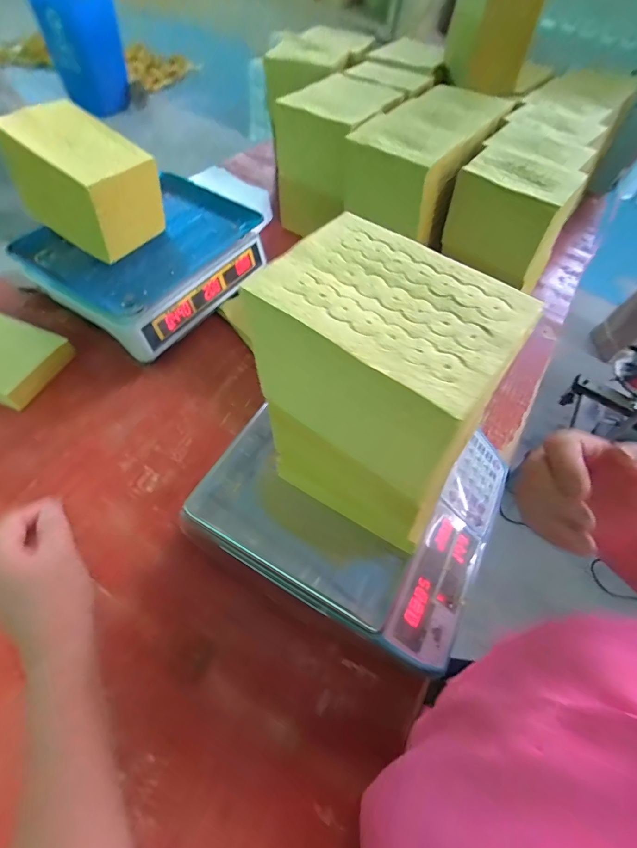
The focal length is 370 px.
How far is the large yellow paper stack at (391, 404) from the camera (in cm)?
32.0
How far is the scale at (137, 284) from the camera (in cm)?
63.8
